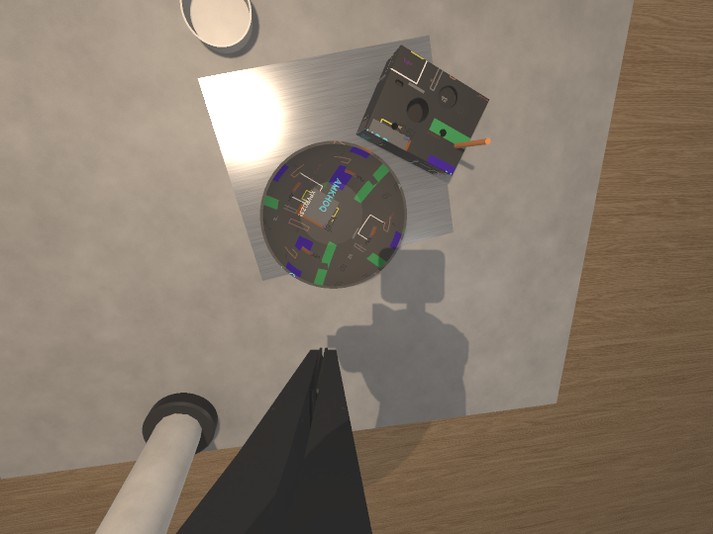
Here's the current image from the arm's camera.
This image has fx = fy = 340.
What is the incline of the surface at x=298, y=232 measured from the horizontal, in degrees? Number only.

44

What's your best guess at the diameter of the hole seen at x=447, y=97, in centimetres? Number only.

2.2

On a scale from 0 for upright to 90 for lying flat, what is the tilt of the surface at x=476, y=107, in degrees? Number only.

90

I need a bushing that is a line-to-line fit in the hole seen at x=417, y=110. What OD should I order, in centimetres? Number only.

2.4

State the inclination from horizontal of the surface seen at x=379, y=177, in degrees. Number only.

51

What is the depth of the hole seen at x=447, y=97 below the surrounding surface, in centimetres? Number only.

0.6

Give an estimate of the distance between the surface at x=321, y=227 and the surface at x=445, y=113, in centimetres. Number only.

19.0

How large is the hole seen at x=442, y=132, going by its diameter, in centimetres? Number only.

0.8

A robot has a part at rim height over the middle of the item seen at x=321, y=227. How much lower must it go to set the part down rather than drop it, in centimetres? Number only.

4.6

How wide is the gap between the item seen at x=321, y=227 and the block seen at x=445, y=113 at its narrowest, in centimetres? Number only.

1.5

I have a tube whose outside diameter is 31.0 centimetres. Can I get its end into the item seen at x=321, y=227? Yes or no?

no

